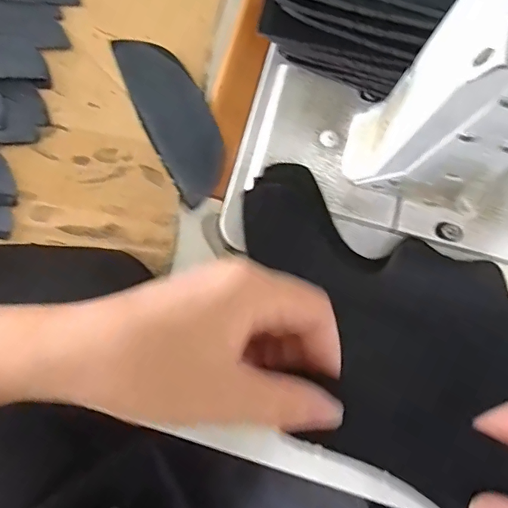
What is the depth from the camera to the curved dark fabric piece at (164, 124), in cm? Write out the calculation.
Edge pixels: (115, 40), (198, 207)
Real size across the line of sight: about 13.8 cm
Apparent size = sqrt((198 - 115)^2 + (207 - 40)^2) = 186 px
Focal length: about 470 px
Distance = focal length * real size / apparent size = 470 * 13.8 / 186 = 34.9 cm
